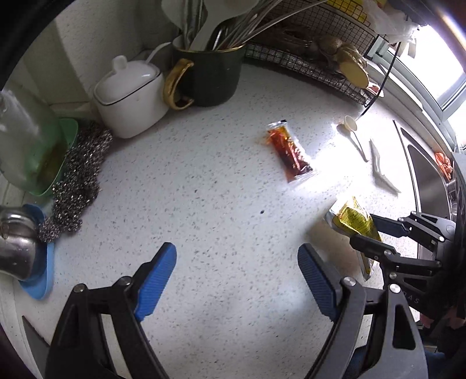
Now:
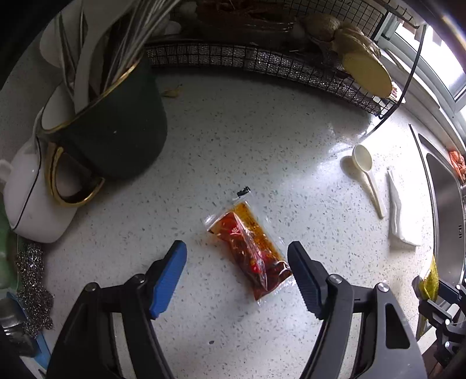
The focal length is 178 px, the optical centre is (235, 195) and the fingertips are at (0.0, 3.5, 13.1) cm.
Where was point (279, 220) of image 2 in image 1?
[302, 141]
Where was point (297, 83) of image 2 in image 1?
[310, 79]
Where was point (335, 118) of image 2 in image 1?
[333, 102]
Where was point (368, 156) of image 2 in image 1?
[354, 125]
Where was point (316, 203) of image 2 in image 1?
[322, 139]
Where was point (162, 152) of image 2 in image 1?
[232, 97]
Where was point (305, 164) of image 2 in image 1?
[315, 119]
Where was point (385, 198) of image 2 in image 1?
[369, 152]
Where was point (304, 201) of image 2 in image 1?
[315, 136]
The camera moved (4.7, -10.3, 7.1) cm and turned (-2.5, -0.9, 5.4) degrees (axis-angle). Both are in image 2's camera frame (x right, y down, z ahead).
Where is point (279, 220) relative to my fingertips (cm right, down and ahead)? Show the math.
Same point in image 1: (302, 141)
Lens distortion: too large to triangulate
Estimated depth ~ 13.1 cm
Right of the camera = (x - centre x) * depth / focal length = (279 - 235) * 13.1 / 178 = 3.2 cm
Down from the camera = (y - centre y) * depth / focal length = (220 - 195) * 13.1 / 178 = 1.8 cm
Offset = (right, down, depth) - fingertips = (3.2, 1.8, 13.1) - (0.0, 3.5, 13.1) = (3.2, -1.7, 0.0) cm
Would closing now pinch that exact spot? maybe
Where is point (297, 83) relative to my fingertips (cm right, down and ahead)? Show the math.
Same point in image 1: (310, 79)
Lens distortion: too large to triangulate
Estimated depth ~ 17.6 cm
Right of the camera ~ 7.6 cm
Down from the camera ~ -13.6 cm
Offset = (right, down, depth) - fingertips = (7.6, -13.6, 17.6) - (0.0, 3.5, 13.1) = (7.6, -17.1, 4.5) cm
Would closing now pinch that exact spot? no
